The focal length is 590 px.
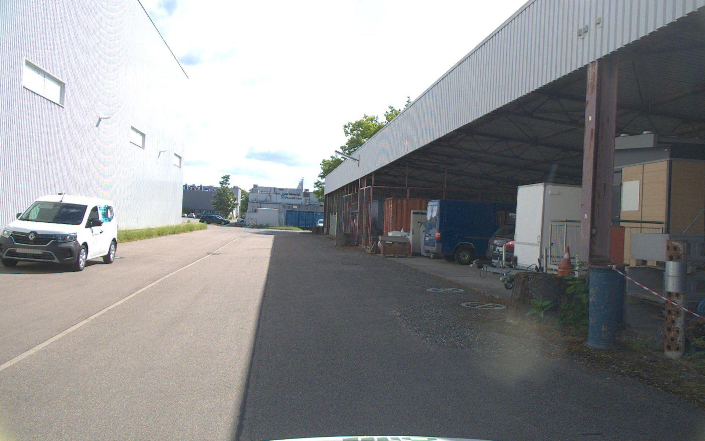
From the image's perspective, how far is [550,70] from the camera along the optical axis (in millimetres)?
10572

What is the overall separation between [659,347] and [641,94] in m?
10.8

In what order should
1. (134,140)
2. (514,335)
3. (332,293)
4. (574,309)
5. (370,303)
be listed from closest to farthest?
(514,335) → (574,309) → (370,303) → (332,293) → (134,140)

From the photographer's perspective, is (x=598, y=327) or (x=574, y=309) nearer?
(x=598, y=327)

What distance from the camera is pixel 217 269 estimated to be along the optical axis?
1779 centimetres

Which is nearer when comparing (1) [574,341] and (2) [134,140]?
(1) [574,341]

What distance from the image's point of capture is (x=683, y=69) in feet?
46.5

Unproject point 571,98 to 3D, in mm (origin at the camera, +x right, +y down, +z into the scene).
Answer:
(6184, -3276, 17180)

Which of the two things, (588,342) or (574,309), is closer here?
(588,342)

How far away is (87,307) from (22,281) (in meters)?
3.44

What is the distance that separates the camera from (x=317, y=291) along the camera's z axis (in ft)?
41.4

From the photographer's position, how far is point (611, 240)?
9.11m

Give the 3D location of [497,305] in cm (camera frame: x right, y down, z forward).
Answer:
(257, 156, 1096)

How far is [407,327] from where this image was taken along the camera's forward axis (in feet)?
28.5

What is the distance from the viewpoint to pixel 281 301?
11.0 metres

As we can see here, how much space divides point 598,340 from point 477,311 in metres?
3.00

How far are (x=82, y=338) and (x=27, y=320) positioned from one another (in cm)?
143

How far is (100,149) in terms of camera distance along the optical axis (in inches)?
1254

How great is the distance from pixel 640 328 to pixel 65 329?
7.96 metres

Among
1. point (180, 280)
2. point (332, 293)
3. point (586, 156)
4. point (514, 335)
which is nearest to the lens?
point (514, 335)

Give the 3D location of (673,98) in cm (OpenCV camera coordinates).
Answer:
(858, -306, 1614)

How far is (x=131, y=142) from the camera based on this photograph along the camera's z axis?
125ft

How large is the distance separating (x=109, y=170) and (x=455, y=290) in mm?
26442
